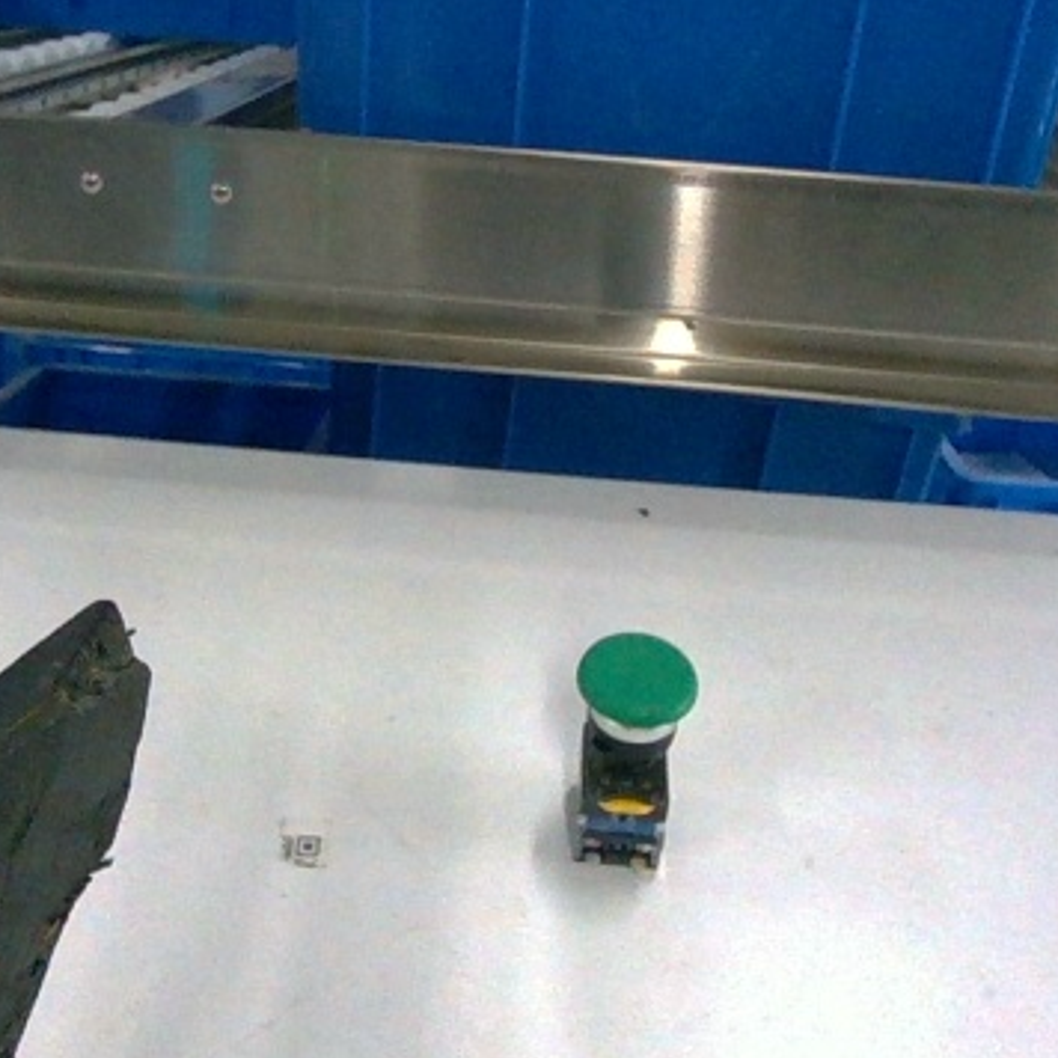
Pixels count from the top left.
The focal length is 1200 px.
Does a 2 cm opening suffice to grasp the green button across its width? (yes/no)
no

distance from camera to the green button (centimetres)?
37.5 cm

